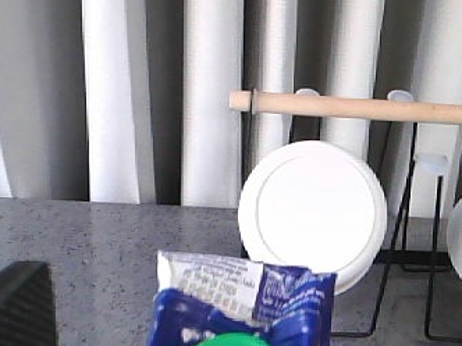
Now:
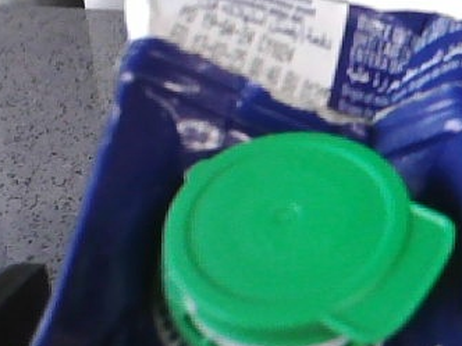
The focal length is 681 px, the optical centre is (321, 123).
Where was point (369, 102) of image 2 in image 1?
[272, 314]
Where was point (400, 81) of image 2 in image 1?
[287, 303]
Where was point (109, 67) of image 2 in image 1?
[108, 251]
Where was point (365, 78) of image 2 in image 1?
[270, 302]
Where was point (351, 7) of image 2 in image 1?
[264, 265]
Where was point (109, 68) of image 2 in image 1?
[108, 253]
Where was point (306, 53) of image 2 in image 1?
[242, 290]
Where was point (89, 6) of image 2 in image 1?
[94, 199]
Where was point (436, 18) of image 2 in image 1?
[305, 271]
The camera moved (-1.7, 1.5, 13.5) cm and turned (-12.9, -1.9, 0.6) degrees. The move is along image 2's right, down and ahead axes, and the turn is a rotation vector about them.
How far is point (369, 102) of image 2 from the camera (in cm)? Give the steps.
In image 1: (272, 314)
Lens distortion: small
Without the rotation = (272, 314) rotated by (12.9, 1.9, -0.6) degrees = (297, 156)
Parallax in x = 297 - 369 = -72 px
Pixels from centre = 297 - 321 = -24 px
Depth = (focal length × move right - pixels from centre × move ahead) / parallax = (681 × (-1.7) - (-24) × 13.5) / (-72) = (-1157.7 - (-324)) / (-72) = -833.7 / (-72) = 11.6 cm
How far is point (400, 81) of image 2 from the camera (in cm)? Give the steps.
In image 1: (287, 303)
Lens distortion: small
Without the rotation = (287, 303) rotated by (12.9, 1.9, -0.6) degrees = (311, 146)
Parallax in x = 311 - 400 = -89 px
Pixels from centre = 311 - 321 = -10 px
Depth = (focal length × move right - pixels from centre × move ahead) / parallax = (681 × (-1.7) - (-10) × 13.5) / (-89) = (-1157.7 - (-135)) / (-89) = -1022.7 / (-89) = 11.5 cm
